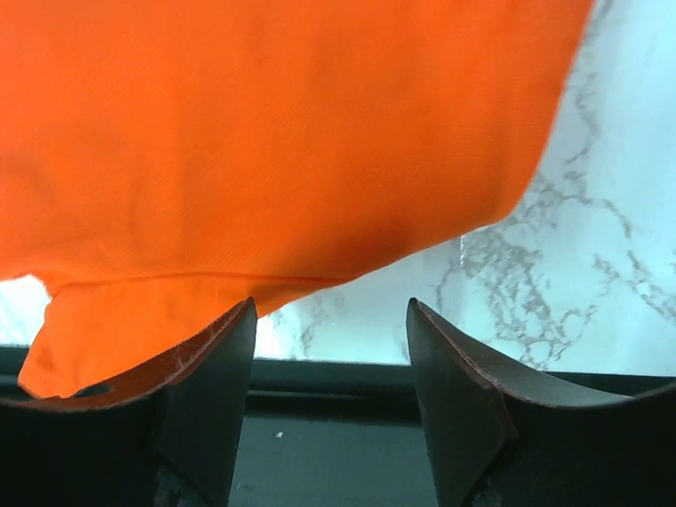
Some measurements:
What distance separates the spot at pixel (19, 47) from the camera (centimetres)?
16.8 centimetres

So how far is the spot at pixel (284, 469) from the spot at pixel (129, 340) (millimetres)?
93 millimetres

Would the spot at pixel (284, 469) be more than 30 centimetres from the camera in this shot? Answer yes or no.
No

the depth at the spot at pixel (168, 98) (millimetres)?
161 millimetres

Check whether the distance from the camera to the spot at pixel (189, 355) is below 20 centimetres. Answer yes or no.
Yes

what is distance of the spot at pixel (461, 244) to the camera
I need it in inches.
6.4 inches

